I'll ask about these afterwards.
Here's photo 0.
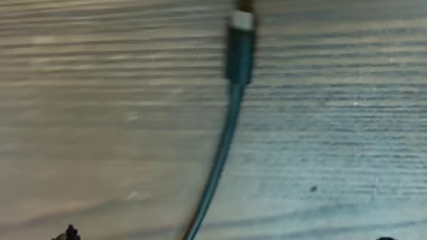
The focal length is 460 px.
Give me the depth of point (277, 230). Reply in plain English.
That's 21.1 cm.
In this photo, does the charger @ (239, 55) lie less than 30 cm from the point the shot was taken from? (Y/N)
Y.
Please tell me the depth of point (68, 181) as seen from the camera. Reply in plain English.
Looks like 22.8 cm.
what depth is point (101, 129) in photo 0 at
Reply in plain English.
It's roughly 21.0 cm from the lens.
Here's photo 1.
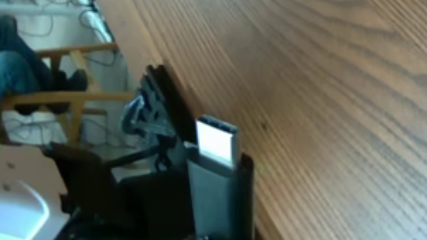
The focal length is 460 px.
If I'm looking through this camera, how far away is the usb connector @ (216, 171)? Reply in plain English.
About 8.6 cm.
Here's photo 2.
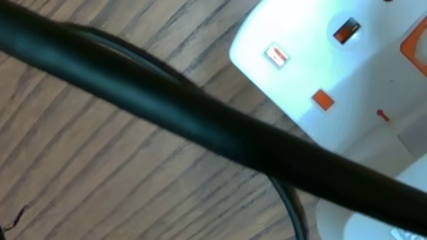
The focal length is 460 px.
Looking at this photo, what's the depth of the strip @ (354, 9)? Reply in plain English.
It's about 14.4 cm away.
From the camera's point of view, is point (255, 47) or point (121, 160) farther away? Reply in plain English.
Point (121, 160) is further.
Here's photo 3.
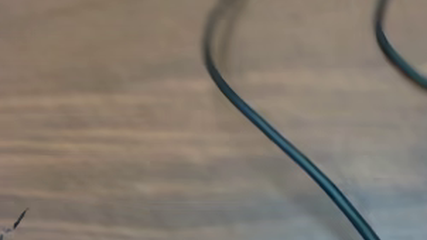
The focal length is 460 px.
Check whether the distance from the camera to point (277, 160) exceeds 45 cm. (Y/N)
N.
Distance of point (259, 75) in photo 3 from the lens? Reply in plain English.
I'd estimate 25.6 cm.
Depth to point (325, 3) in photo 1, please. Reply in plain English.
The depth is 31.7 cm.
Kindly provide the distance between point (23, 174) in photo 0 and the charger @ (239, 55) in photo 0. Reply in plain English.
I'd say 13.0 cm.
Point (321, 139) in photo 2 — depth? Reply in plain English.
About 16.0 cm.
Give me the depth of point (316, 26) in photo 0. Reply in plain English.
Approximately 16.5 cm.
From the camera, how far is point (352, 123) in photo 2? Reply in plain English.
Roughly 15.4 cm from the viewpoint.
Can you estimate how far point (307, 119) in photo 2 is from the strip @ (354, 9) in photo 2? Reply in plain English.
Looks like 4.1 cm.
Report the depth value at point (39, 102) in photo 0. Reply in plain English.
Roughly 21.1 cm from the viewpoint.
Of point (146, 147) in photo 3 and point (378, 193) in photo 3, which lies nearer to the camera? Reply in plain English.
That's point (378, 193) in photo 3.
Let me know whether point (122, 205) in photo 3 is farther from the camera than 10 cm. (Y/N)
Y.
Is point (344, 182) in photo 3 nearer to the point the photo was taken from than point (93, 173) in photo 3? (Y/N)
Y.
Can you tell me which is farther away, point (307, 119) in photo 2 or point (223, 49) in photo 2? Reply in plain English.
Point (223, 49) in photo 2 is farther.
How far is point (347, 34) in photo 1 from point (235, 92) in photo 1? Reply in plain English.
Around 13.1 cm.
